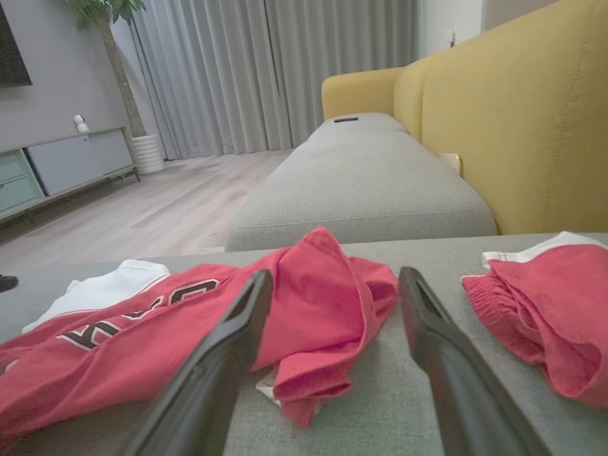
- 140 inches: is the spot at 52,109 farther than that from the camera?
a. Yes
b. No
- b
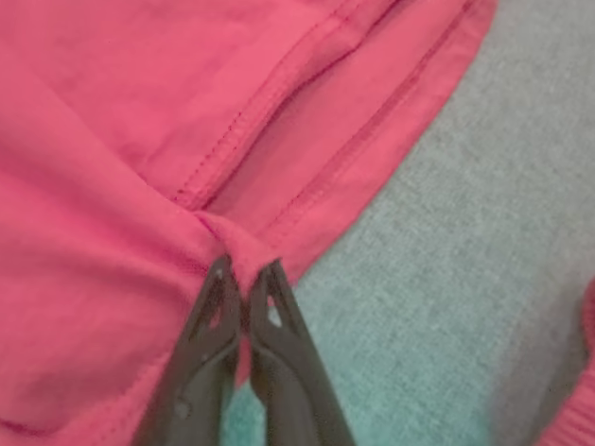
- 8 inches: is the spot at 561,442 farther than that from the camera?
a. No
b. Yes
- a
